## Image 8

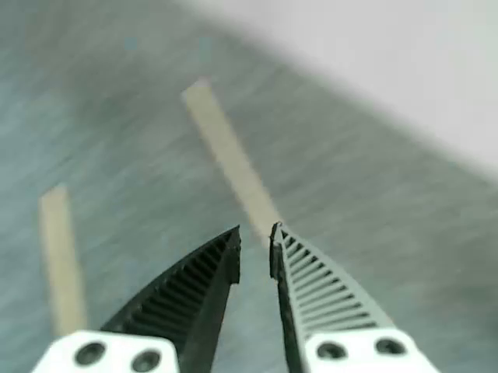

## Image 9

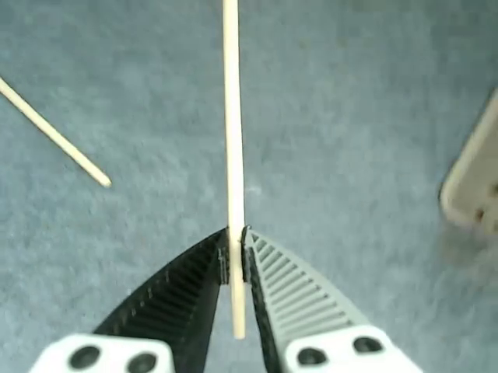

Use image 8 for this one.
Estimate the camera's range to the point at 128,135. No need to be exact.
About 21 centimeters.
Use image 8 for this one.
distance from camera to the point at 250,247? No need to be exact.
I'd say 19 centimeters.
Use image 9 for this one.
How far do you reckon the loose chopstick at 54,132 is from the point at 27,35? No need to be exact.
Estimated: 5 centimeters.
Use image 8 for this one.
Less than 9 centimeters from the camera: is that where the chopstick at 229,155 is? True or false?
False.
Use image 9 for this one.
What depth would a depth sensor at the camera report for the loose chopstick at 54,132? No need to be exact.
The loose chopstick at 54,132 sits about 21 centimeters away.
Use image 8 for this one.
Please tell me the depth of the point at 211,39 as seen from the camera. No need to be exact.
27 centimeters or so.
